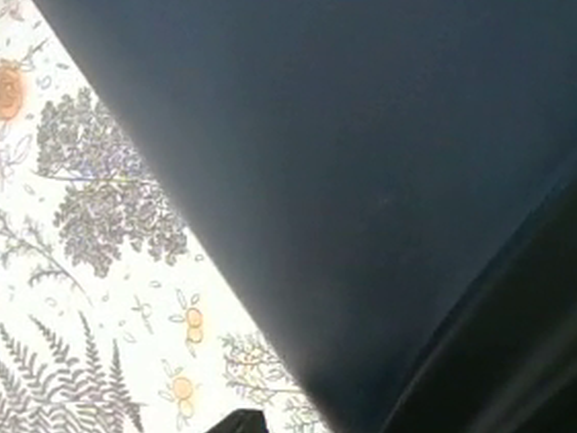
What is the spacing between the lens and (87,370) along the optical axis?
0.470 metres

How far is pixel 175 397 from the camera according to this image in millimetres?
429

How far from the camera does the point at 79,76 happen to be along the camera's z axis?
0.450 m

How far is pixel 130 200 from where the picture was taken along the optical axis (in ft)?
1.428

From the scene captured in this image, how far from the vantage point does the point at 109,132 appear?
1.447 ft

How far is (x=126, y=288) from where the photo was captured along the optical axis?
444 millimetres

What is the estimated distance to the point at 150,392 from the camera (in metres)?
0.441

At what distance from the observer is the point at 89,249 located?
0.458 metres
